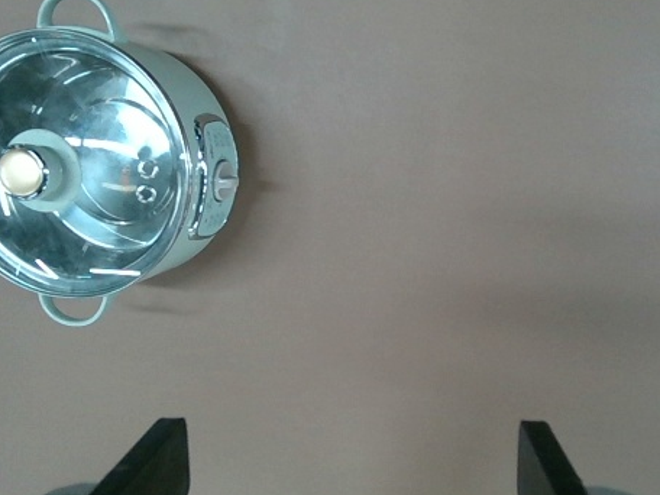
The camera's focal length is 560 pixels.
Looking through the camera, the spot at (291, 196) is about 0.635 m away.
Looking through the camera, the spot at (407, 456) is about 0.672 m away.
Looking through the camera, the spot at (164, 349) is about 0.700 m away.
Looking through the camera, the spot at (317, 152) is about 0.620 m away.
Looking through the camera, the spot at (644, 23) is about 0.534 m away.
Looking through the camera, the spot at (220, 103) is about 0.629 m away.
